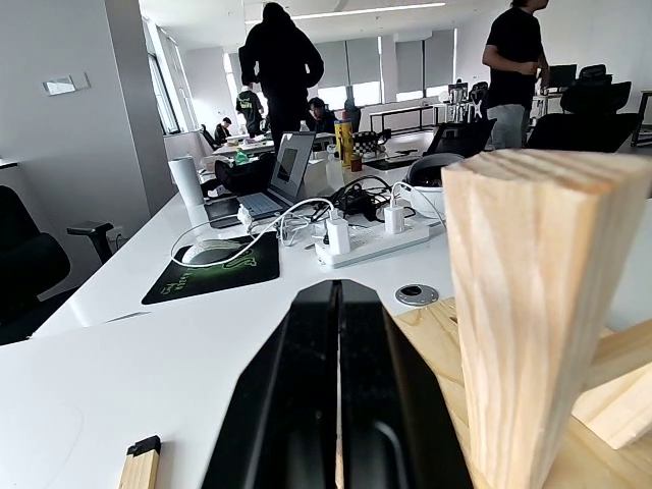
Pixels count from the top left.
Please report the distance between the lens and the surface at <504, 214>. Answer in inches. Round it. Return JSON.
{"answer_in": 4}

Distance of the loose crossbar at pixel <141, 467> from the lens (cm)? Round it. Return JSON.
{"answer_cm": 25}

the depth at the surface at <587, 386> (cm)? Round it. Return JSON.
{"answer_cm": 14}

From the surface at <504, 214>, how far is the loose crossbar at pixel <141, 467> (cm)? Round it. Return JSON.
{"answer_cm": 32}

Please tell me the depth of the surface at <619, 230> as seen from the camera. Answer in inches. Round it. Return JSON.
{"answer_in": 3}

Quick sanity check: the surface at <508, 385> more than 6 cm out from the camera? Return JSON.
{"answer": true}

